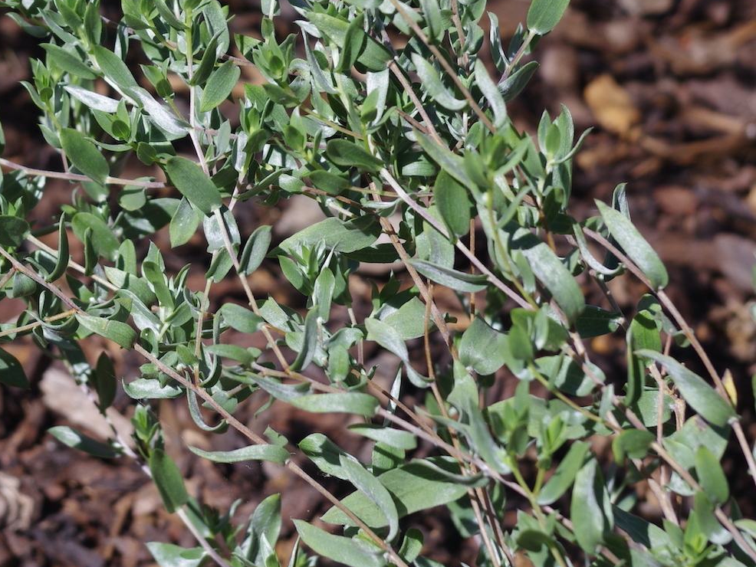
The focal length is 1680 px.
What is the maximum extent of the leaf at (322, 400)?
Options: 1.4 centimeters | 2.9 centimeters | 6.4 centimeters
2.9 centimeters
